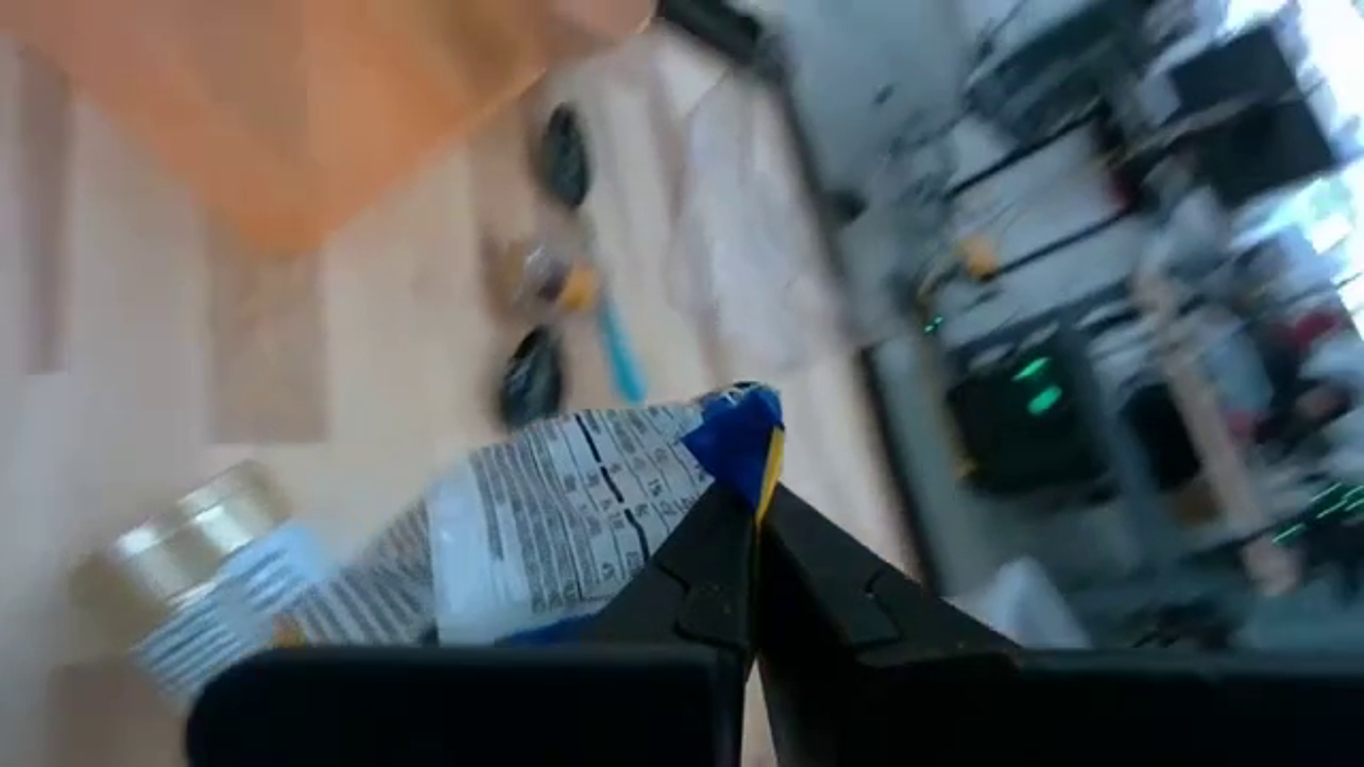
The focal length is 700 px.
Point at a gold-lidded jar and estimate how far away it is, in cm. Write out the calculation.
Pixel: (150, 574)
Edges: (159, 516), (210, 587)
Size in the image = sqrt((210 - 159)**2 + (587 - 516)**2) = 87 px
Physical size ~ 2.6 cm
Distance from the camera = focal length * physical size / size in the image = 700 * 2.6 / 87 = 20.9 cm
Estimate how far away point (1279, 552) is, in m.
2.54
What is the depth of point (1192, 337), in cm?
278.3
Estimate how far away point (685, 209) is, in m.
0.56
